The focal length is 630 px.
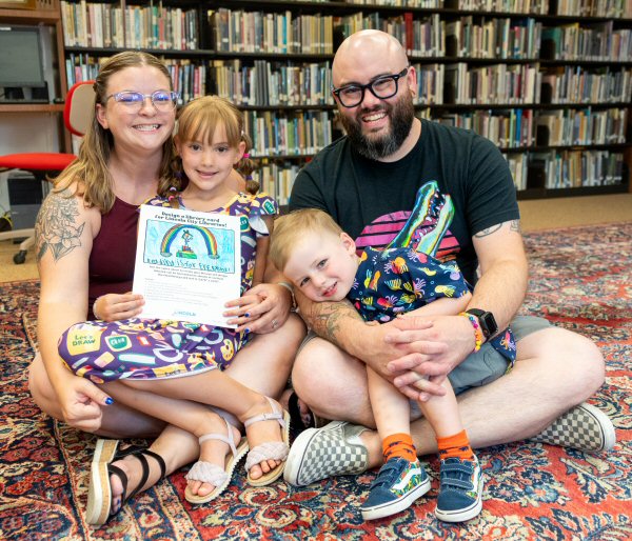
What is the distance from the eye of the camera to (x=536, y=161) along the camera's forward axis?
21.0ft

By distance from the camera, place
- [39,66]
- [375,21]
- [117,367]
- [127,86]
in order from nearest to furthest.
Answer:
[117,367]
[127,86]
[39,66]
[375,21]

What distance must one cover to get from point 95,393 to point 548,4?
6.15 m

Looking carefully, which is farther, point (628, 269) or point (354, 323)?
point (628, 269)

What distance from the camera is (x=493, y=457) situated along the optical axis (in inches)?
57.9

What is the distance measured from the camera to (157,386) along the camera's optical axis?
4.44ft

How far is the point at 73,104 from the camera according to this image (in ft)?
11.6

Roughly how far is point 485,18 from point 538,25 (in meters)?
0.54

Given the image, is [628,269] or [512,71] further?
[512,71]

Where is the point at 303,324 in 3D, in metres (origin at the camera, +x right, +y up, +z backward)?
(-0.03, -0.15, -1.72)

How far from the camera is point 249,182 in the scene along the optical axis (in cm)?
180

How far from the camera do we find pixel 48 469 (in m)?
1.46

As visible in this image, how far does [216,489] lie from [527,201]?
547 centimetres

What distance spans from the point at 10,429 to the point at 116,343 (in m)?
0.59

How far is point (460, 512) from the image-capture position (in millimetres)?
1197

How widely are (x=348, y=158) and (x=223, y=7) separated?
3.65m

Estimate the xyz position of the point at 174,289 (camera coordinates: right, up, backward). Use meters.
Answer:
(-0.34, -0.05, -1.51)

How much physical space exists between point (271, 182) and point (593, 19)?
12.2ft

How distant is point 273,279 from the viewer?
1.73 meters

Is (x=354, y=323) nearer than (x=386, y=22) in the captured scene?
Yes

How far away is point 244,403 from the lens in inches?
58.3

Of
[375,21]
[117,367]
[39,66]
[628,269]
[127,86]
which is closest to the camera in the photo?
[117,367]

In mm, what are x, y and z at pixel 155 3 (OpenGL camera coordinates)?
(-1208, 2008, -4715)
